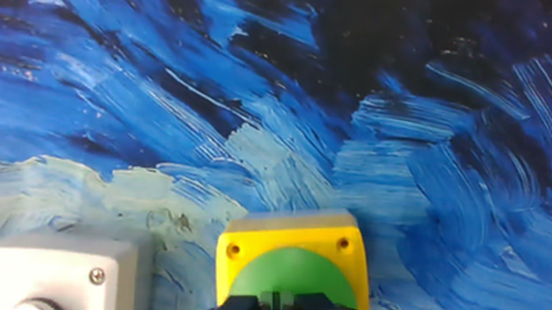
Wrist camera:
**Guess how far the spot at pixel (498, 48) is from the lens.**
It's about 34.6 cm away.

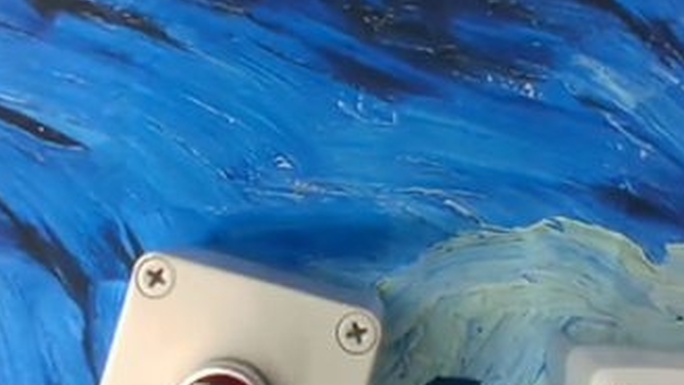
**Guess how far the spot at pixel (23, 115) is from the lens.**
It's about 35.6 cm away.

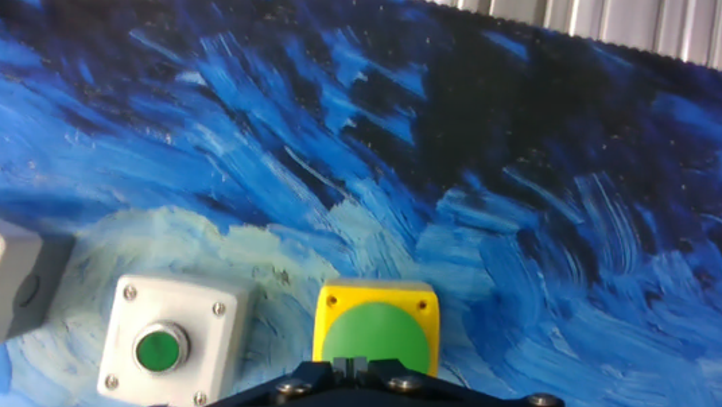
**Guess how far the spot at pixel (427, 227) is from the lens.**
It's about 42.3 cm away.

